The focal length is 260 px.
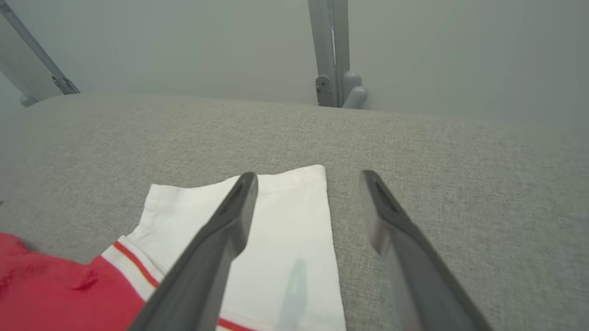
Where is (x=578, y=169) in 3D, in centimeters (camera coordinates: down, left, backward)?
(0.3, -20.6, -17.6)

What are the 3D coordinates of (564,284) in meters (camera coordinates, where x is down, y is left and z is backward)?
(0.062, -0.141, -0.127)

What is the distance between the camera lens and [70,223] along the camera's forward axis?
21.7 centimetres

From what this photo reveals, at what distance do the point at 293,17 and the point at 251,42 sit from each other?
0.394ft

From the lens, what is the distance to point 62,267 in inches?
6.92

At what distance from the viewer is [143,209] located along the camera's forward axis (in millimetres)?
212

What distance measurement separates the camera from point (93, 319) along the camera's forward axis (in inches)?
5.93

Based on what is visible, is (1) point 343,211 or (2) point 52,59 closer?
(1) point 343,211

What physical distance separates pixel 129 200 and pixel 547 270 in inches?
11.41

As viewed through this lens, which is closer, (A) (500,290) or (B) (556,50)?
(A) (500,290)

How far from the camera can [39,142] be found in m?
0.334

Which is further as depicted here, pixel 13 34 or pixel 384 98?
pixel 13 34

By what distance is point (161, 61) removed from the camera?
2.360 feet

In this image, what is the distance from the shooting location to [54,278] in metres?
0.171

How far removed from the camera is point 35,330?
150 mm

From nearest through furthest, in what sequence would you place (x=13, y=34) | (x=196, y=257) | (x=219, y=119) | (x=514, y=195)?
(x=196, y=257), (x=514, y=195), (x=219, y=119), (x=13, y=34)

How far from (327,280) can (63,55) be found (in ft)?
3.832

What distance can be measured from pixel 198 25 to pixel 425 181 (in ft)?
2.014

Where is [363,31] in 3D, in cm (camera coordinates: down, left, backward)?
(-25.8, -13.4, -48.9)

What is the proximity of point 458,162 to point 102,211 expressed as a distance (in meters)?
0.291

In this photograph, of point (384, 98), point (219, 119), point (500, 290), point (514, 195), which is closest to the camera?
point (500, 290)

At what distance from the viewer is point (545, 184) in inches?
6.73

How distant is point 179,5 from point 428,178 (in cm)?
63.9
